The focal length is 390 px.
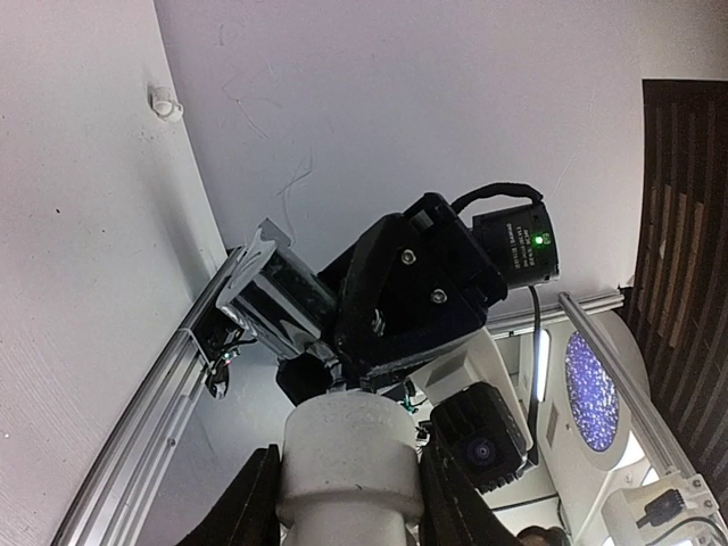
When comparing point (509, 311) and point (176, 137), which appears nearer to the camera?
point (176, 137)

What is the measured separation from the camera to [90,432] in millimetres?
333

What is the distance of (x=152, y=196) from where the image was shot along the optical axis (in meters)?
0.55

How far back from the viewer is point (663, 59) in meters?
1.03

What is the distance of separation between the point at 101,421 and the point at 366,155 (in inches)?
24.78

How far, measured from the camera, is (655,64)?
1048 millimetres

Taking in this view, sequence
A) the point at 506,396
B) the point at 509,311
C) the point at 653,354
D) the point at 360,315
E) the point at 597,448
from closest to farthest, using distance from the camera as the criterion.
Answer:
the point at 360,315
the point at 506,396
the point at 509,311
the point at 653,354
the point at 597,448

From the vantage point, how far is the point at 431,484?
78 millimetres

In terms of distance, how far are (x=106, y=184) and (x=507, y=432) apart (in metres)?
0.52

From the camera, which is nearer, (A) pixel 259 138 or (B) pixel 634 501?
(B) pixel 634 501

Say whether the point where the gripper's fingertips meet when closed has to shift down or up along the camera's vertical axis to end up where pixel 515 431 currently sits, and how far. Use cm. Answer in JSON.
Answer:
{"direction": "down", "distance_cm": 2.9}

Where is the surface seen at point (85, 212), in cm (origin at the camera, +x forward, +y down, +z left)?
(39.5, -6.7, 33.0)

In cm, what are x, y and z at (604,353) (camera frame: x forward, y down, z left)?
(64.5, 17.2, -49.5)

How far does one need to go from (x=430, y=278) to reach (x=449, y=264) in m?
0.02

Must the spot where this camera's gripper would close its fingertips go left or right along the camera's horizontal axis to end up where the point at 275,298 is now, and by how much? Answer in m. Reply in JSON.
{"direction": "left", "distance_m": 0.023}

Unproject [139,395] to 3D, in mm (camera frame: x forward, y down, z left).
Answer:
(435, 169, 282)

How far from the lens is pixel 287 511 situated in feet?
0.25

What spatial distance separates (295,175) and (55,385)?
0.58 metres

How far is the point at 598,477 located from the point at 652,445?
11.935ft

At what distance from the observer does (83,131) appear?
39.4cm

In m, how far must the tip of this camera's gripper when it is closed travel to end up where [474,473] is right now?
0.11

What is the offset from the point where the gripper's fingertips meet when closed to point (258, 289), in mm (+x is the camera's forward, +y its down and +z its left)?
(16, -45, 28)

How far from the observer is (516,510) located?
406.4 centimetres

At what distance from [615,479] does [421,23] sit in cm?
391.7

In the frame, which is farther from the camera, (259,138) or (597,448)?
(597,448)

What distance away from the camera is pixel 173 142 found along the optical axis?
626 millimetres

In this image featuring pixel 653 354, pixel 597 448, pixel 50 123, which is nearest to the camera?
pixel 50 123
